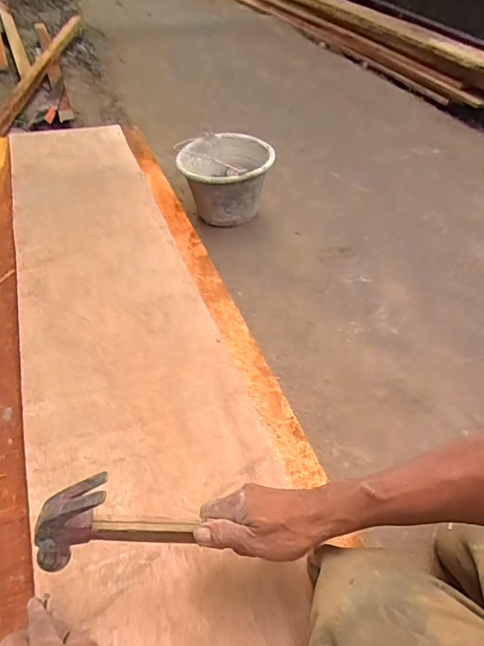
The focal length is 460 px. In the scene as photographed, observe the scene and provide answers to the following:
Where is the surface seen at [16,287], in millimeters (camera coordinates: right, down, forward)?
(-410, -64, 835)

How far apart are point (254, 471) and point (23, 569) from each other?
0.283 meters

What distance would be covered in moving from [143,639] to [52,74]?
2257 millimetres

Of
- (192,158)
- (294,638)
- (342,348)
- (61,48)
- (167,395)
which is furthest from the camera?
(61,48)

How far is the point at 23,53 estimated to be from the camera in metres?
2.143

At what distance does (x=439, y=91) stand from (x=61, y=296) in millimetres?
1920

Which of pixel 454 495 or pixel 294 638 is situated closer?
pixel 454 495

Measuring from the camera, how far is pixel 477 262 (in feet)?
3.763

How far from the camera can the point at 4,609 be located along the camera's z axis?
0.477 metres

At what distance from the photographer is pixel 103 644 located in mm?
447

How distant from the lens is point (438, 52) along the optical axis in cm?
204.5

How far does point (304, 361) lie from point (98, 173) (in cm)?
65.0

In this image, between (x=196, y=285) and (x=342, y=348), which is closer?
(x=196, y=285)

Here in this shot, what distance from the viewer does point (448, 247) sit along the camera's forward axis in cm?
117.5

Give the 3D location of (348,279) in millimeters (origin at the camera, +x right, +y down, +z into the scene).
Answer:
(256, -104, 1100)

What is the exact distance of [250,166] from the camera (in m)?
1.296

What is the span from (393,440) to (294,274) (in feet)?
1.560

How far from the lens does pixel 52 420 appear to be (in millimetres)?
625

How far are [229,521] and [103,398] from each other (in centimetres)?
30.2

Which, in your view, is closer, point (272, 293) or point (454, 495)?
point (454, 495)

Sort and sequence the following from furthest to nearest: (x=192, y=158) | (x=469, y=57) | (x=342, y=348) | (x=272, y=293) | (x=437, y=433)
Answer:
(x=469, y=57) → (x=192, y=158) → (x=272, y=293) → (x=342, y=348) → (x=437, y=433)

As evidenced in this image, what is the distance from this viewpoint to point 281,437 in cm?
63.6

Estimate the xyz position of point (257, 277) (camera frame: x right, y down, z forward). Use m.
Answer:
(0.038, -0.110, 1.100)
